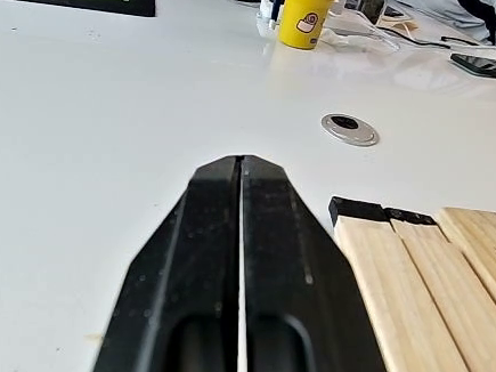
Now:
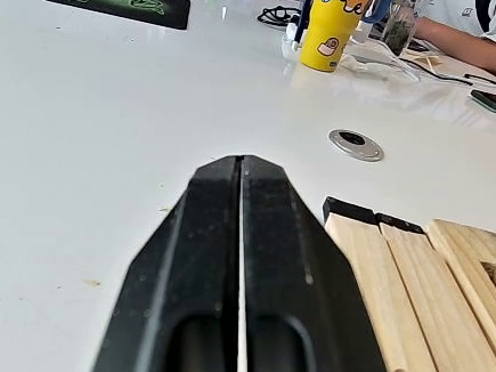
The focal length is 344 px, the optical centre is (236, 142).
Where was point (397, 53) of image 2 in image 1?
[374, 21]
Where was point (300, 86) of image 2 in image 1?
[281, 68]
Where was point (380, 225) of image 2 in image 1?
[391, 221]
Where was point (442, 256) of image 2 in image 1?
[458, 248]
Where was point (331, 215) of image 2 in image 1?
[340, 217]
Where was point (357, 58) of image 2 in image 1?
[336, 31]
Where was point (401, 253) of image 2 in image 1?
[418, 252]
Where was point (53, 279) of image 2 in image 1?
[48, 340]
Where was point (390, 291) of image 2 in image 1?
[415, 299]
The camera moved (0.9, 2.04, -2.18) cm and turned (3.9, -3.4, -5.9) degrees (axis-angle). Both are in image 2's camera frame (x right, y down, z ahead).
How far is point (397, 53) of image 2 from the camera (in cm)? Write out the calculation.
In image 1: (374, 21)
Lens distortion: small
With the camera's turn undone = (374, 21) rotated by (-3.9, 3.4, 5.9) degrees = (406, 60)
Parallax in x = 406 − 397 = 9 px, too small to triangulate
Depth by eye ≈ 82.4 cm
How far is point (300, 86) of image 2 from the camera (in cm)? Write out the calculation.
In image 1: (281, 68)
Lens distortion: small
With the camera's turn undone = (281, 68) rotated by (-3.9, 3.4, 5.9) degrees = (307, 98)
Parallax in y = 98 − 86 = 12 px
Pixels from centre = 98 − 142 = -44 px
Depth = (focal length × move down − pixels from centre × move ahead) / parallax = (344 × 2.04 − (-44) × (-2.18)) / 12 = (701.76 − 95.92) / 12 = 605.84 / 12 = 50.5 cm
